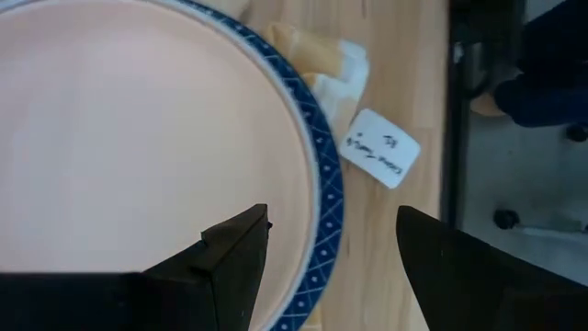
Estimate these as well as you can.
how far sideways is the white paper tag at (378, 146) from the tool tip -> Estimate: 4.5 cm to the right.
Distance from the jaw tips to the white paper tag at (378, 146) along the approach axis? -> The white paper tag at (378, 146): 9.8 cm.
